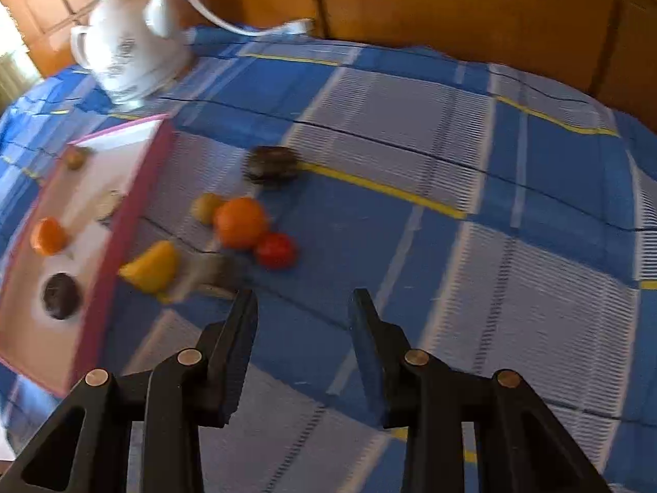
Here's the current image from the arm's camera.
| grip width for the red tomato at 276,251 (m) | 0.030 |
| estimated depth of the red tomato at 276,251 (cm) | 21.5 |
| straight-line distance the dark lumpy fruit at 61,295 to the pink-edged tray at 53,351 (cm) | 6.5 |
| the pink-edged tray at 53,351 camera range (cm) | 21.3 |
